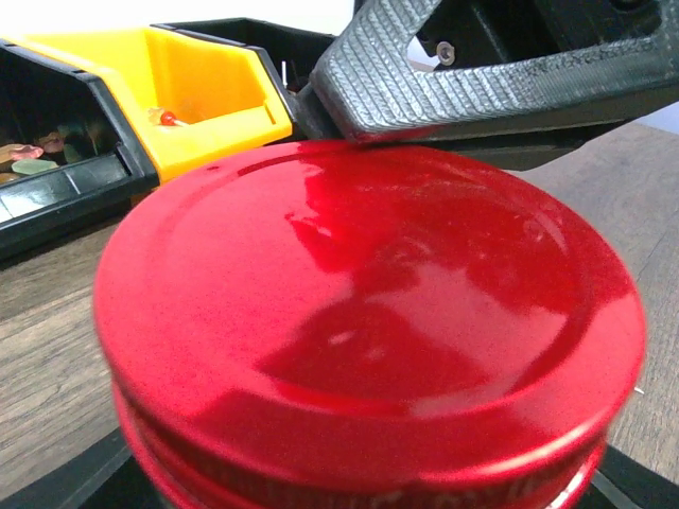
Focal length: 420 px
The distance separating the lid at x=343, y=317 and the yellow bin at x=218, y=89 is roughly 357 millimeters.
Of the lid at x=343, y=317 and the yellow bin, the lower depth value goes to the lid.
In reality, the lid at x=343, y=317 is 66 millimeters wide.
